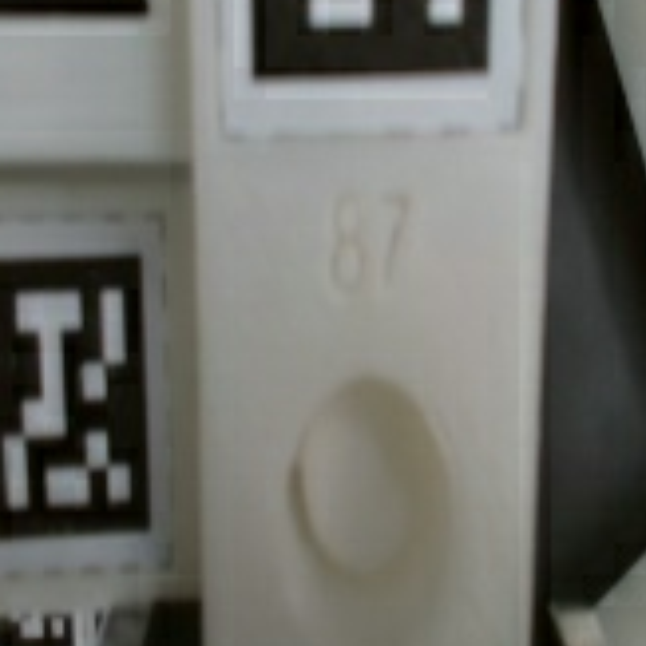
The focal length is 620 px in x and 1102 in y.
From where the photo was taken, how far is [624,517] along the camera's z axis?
194 mm

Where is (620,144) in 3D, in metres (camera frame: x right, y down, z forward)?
(0.085, -0.029, 0.182)

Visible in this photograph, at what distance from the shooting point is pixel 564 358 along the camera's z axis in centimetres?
18.7

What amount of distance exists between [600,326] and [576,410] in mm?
15

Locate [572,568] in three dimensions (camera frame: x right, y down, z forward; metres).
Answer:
(0.076, 0.042, 0.195)

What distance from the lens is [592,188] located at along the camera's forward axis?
0.599 feet

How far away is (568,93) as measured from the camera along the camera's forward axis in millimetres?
179

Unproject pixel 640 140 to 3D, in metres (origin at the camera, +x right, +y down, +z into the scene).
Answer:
(0.090, -0.029, 0.182)

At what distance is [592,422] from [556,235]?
0.112 feet

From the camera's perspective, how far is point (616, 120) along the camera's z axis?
18.1cm

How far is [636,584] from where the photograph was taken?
192mm

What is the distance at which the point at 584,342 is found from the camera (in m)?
0.188

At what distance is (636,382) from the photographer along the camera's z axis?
19.0cm

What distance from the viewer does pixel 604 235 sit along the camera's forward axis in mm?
185
